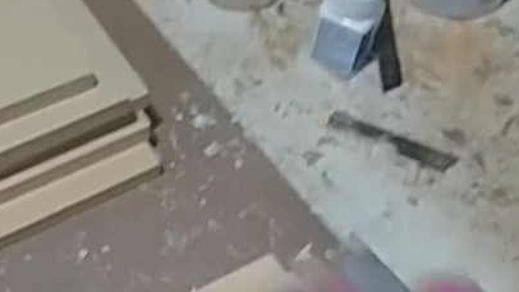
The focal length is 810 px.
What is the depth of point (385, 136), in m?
0.563
